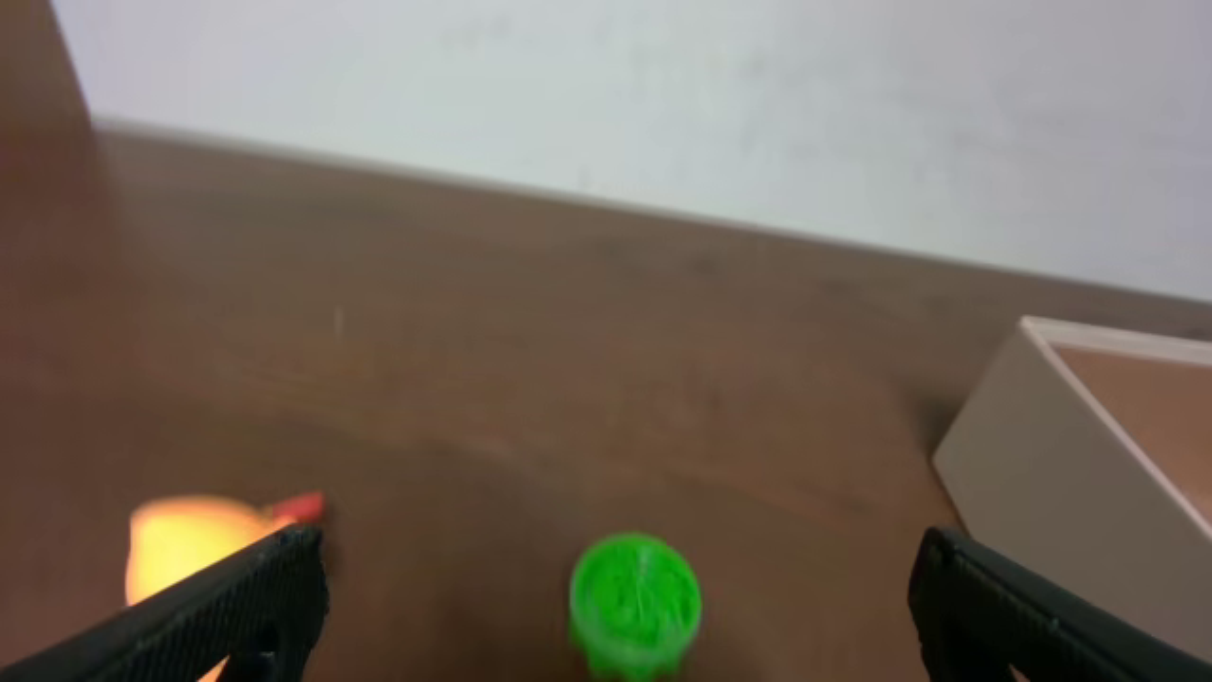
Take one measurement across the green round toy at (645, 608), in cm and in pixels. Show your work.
Real size ≈ 5.0 cm
Edge pixels: (570, 608), (701, 608)
Size in the image = 701 - 570 = 131 px
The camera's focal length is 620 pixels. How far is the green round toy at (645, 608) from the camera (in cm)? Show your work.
Distance = focal length * real size / size in the image = 620 * 5.0 / 131 = 23.7 cm
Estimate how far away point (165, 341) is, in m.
0.35
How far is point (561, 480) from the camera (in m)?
0.31
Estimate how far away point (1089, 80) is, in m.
0.50
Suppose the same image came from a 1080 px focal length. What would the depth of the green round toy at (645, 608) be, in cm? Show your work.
Distance = focal length * real size / size in the image = 1080 * 5.0 / 131 = 41.2 cm
